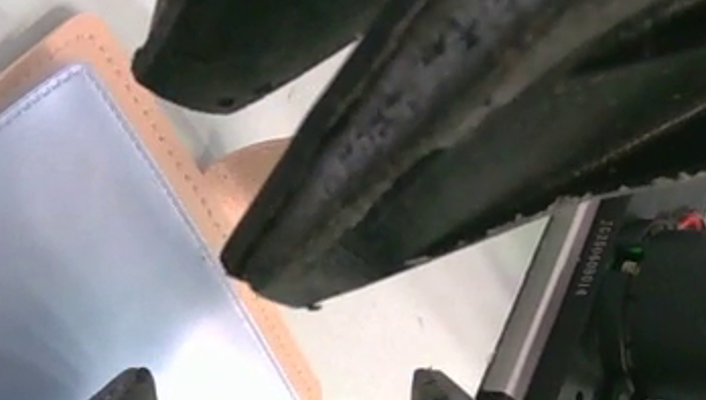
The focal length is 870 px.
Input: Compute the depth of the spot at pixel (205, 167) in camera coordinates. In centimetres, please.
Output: 18.0 cm
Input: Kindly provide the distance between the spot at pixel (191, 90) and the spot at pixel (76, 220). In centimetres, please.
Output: 8.1 cm
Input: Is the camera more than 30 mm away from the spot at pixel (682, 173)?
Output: yes
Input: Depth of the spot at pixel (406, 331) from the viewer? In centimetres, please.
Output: 23.7 cm
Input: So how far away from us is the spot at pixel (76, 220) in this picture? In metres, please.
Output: 0.156 m
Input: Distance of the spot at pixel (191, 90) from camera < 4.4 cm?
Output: no
